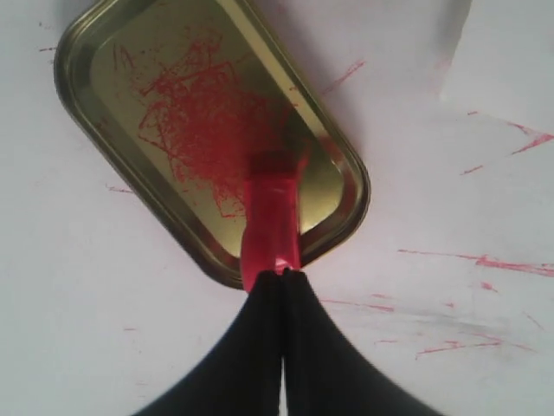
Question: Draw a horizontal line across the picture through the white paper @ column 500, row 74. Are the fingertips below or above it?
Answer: below

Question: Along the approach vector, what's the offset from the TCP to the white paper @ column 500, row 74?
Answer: 7.6 centimeters

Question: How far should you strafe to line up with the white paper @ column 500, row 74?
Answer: right: 8.8 centimeters

